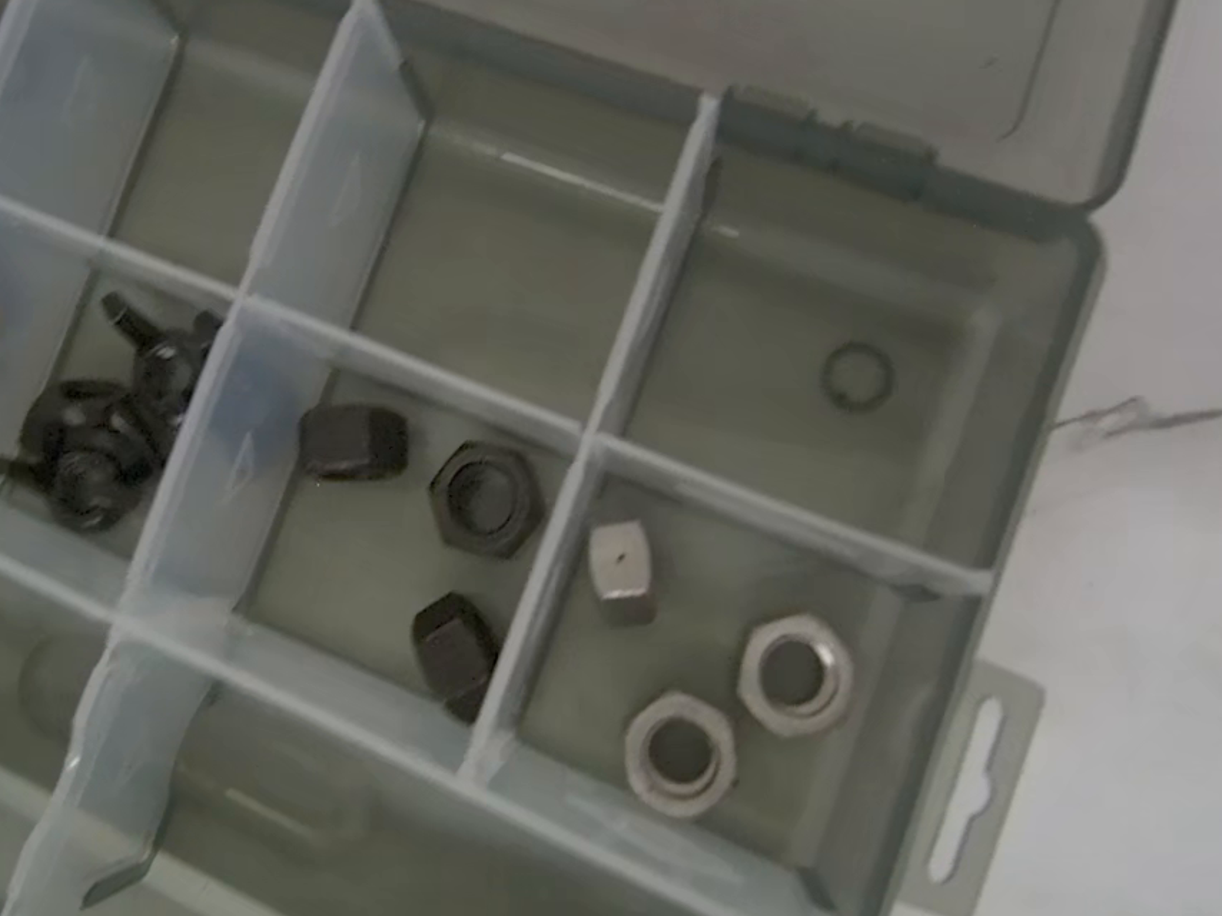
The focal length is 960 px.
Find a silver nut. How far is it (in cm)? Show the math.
Position in the image: (794, 654)
Edge pixels: (740, 675), (852, 675)
Apparent size = 852 - 740 = 112 px
Real size ~ 2.4 cm
Distance from the camera = focal length * real size / apparent size = 960 * 2.4 / 112 = 20.6 cm
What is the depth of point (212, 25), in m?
0.248
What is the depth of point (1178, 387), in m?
0.214
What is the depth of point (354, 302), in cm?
23.7
